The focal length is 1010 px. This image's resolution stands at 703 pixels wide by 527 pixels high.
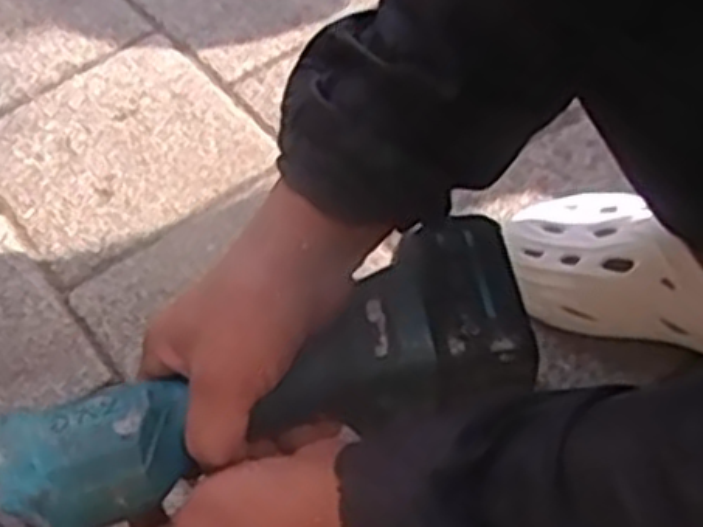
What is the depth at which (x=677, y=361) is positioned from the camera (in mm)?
785

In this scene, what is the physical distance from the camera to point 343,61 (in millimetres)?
489

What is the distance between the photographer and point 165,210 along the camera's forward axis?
916 millimetres

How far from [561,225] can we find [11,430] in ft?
1.574

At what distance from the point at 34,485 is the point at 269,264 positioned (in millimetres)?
150

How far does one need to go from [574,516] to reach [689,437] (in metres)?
0.046

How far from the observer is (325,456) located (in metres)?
0.460

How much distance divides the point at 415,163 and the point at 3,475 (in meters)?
0.237

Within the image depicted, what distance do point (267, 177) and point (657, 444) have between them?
0.633m

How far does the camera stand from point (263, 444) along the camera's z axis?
0.514 metres

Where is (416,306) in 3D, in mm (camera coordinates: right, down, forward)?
(32, 22, 517)

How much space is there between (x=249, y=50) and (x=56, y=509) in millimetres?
684

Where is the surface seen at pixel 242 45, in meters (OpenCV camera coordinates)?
(-0.114, -0.225, 1.051)

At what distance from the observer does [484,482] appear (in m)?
0.383

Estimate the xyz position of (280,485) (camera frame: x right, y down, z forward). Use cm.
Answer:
(-3.3, 10.1, 45.4)

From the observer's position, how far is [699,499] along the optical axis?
0.307m

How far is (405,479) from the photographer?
380 millimetres

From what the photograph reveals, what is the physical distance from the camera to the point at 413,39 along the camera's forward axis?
0.461 metres

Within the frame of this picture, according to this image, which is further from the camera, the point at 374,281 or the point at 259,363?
the point at 374,281
